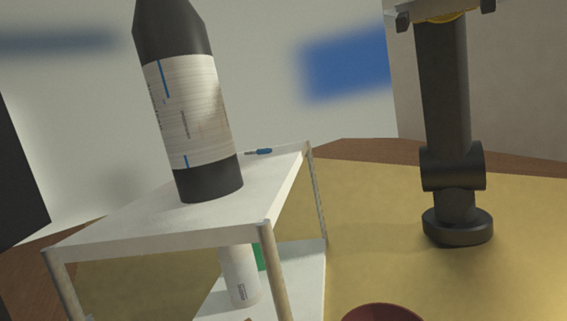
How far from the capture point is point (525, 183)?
2.397ft

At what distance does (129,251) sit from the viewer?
25.0 cm

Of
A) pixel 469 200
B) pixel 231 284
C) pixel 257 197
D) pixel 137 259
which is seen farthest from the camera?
pixel 137 259

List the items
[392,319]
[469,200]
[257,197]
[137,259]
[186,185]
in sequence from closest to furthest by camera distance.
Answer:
1. [257,197]
2. [186,185]
3. [392,319]
4. [469,200]
5. [137,259]

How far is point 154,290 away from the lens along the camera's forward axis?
0.60 m

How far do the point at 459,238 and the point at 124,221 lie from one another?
0.55 m

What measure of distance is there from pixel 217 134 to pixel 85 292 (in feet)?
2.01

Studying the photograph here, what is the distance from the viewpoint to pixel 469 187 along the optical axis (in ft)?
1.71

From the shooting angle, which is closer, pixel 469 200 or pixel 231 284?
pixel 231 284

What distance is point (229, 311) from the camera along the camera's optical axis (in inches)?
18.21

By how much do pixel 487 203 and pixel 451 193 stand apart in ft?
0.70

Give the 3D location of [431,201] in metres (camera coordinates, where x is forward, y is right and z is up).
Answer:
(0.741, 0.385, -0.107)

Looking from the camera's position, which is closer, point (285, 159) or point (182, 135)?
point (182, 135)

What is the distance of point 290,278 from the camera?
0.52m

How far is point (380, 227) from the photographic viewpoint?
2.185 feet

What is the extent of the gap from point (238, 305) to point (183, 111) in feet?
1.11

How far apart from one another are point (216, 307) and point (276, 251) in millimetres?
328

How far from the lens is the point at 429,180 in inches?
21.25

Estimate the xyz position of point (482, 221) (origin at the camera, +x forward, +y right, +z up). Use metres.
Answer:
(0.536, 0.374, -0.115)

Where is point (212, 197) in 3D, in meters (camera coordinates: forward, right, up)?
(0.307, -0.077, -0.040)

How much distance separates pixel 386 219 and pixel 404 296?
0.27 meters

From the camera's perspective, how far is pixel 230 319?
0.44 metres
